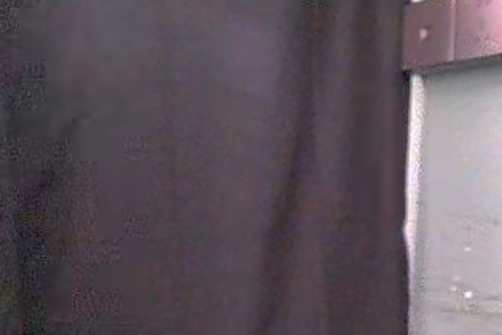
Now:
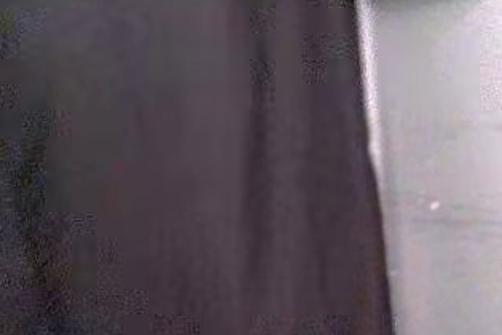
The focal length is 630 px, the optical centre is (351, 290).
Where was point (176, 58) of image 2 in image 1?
[217, 106]
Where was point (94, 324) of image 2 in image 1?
out of view
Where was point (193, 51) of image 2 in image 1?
[236, 102]
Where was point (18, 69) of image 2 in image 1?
[52, 88]
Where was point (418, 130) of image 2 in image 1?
[458, 213]
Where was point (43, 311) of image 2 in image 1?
out of view
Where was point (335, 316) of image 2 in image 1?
out of view
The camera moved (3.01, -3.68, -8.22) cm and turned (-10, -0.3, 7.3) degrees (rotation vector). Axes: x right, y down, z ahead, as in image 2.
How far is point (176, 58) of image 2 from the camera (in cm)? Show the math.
In image 1: (217, 106)
Lens distortion: small
Corrected for the turn = (217, 106) rotated by (10, 0.3, -7.3) degrees = (180, 0)
Parallax in y = 0 - 58 = -58 px
Pixels from centre = 0 - 290 = -290 px
Depth = (focal length · move down - pixels from centre · move ahead) / parallax = (630 · (-3.68) - (-290) · (-8.22)) / (-58) = (-2318.4 - 2383.8) / (-58) = -4702.2 / (-58) = 81.1 cm
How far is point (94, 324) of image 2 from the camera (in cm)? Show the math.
In image 1: out of view, so can't triangulate
Depth ≈ 87.6 cm
